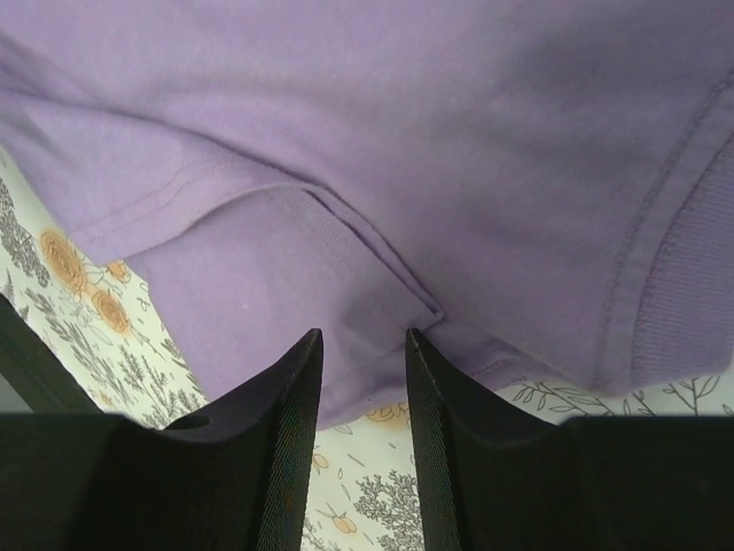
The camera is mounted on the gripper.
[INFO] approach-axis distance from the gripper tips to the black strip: 0.10 m
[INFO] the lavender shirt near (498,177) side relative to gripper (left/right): right
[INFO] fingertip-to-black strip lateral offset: left 0.28 m
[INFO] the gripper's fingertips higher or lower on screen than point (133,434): higher
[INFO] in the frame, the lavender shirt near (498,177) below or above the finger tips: above
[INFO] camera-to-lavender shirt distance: 0.11 m
